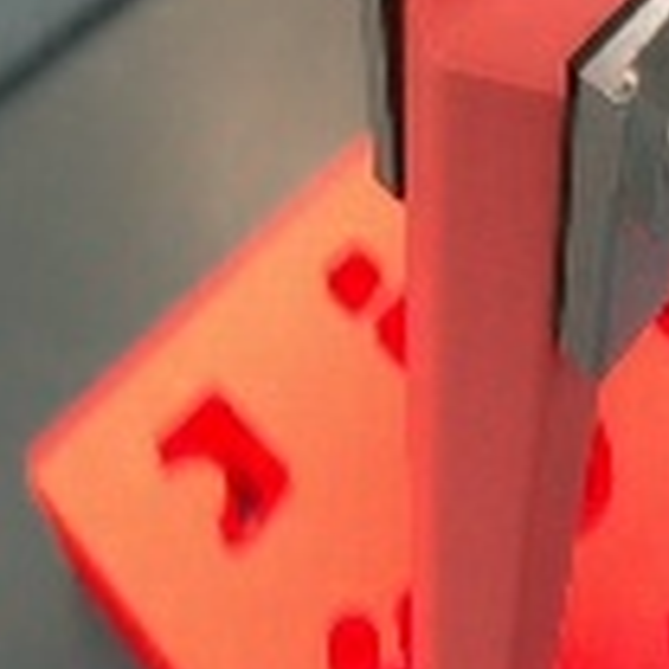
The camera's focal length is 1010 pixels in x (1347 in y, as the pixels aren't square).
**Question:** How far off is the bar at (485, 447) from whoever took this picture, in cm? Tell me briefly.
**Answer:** 14.9 centimeters.

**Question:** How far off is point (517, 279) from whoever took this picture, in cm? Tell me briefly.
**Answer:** 12.7 centimeters.

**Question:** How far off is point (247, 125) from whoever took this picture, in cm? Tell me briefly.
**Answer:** 47.4 centimeters.

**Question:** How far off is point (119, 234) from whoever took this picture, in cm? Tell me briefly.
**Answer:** 44.8 centimeters.

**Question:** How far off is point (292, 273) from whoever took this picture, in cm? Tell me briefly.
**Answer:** 35.3 centimeters.

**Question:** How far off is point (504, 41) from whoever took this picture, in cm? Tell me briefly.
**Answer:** 11.7 centimeters.

